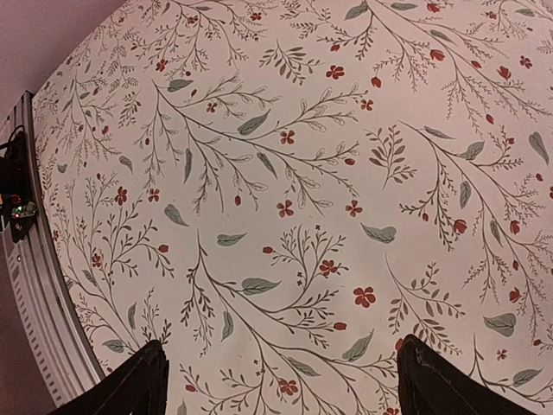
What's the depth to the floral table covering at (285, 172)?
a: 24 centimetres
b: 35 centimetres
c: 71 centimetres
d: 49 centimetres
a

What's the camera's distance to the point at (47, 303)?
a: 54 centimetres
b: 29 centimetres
b

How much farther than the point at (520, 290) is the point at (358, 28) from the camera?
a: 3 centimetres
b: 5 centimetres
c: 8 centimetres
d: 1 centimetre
c

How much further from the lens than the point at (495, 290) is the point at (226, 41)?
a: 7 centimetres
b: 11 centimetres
b

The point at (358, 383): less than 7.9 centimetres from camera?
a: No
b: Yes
a

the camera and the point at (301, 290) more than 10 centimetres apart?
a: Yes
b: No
a

